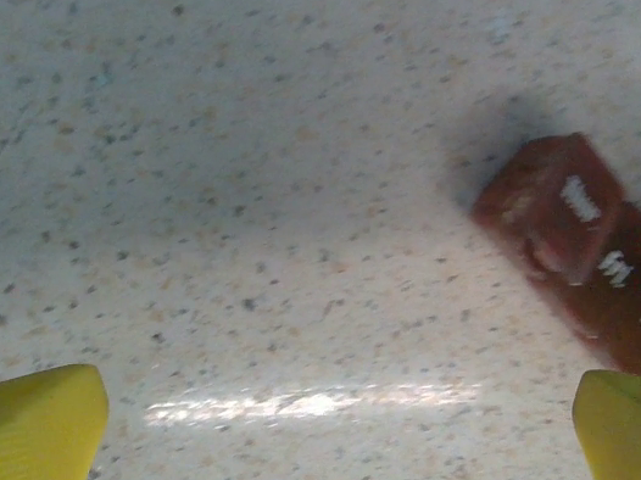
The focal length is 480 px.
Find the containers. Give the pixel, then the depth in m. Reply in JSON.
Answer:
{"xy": [587, 257], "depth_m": 0.139}

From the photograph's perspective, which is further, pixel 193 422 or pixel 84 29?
pixel 193 422

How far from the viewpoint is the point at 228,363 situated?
14.7cm

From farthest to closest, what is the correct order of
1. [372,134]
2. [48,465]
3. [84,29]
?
[372,134]
[84,29]
[48,465]

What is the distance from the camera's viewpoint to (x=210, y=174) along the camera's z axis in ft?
0.448

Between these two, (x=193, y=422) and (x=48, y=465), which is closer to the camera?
(x=48, y=465)

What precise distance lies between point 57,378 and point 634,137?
188mm

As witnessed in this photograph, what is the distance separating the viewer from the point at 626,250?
0.475 feet

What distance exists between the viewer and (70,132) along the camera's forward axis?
0.127m

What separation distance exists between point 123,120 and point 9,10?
38 mm

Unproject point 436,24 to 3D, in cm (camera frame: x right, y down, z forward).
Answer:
(3.6, -6.7, 14.3)

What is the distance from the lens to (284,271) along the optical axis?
0.146m

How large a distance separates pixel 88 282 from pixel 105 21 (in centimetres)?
7.1

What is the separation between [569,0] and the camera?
0.151 metres

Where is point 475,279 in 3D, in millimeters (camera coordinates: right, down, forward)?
(53, 13, 161)

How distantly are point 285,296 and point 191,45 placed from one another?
0.077 metres

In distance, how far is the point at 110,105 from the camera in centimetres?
12.8

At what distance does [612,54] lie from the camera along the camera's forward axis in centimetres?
15.8
